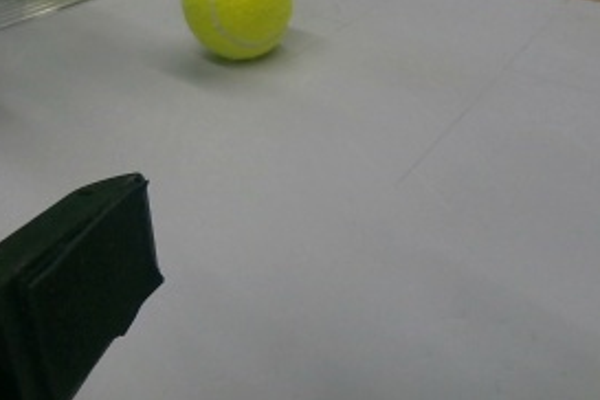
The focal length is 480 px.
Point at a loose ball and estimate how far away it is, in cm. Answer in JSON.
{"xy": [238, 1], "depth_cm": 26.5}
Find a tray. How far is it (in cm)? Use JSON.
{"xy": [14, 5], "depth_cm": 37.0}
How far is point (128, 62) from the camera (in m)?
0.30
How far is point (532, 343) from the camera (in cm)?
15.3
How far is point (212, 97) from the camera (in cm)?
26.9
